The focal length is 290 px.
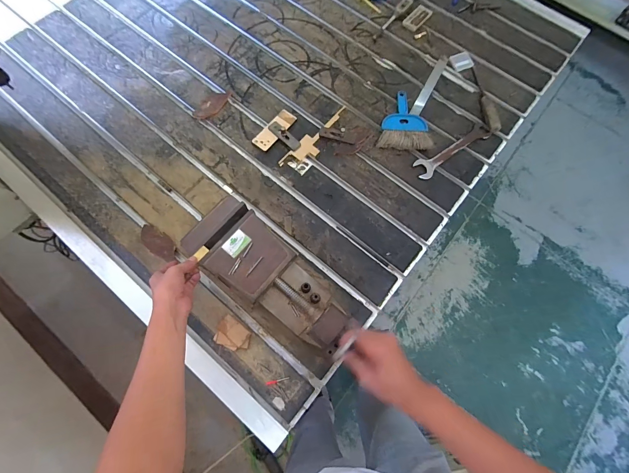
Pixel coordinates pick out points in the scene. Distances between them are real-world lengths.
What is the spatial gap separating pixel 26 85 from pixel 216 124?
0.548 m

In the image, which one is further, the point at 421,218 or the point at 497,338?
the point at 497,338

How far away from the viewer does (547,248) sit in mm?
1500

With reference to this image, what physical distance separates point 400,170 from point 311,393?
22.36 inches

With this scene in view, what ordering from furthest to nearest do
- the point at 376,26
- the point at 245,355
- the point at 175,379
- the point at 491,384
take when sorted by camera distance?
1. the point at 491,384
2. the point at 376,26
3. the point at 245,355
4. the point at 175,379

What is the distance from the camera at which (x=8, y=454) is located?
0.719 metres

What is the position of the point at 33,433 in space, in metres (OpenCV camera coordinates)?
(-0.784, 0.549, 0.805)

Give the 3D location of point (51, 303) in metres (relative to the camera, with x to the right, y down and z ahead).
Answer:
(-1.230, 0.314, 1.348)

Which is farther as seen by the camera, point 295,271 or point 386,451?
point 386,451

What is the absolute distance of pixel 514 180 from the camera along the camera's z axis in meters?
1.589

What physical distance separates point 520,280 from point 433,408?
1371 millimetres

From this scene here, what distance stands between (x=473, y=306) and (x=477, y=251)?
280 millimetres

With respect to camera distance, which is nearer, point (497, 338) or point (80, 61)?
point (80, 61)

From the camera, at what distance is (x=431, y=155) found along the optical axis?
2.528ft

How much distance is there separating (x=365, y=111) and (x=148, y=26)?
71.4 cm

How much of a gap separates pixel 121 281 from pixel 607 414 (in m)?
1.972

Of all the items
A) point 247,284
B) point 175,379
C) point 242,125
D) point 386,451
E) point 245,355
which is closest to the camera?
point 175,379

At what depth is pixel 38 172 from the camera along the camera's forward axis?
0.725 meters

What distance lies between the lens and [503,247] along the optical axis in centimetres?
147.4

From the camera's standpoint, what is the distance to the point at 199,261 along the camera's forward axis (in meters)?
0.558

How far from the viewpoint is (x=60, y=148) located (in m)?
0.748

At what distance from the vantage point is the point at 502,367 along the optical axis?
4.339 ft

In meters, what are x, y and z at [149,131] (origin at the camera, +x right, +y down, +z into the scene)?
(-0.440, -0.279, 0.768)
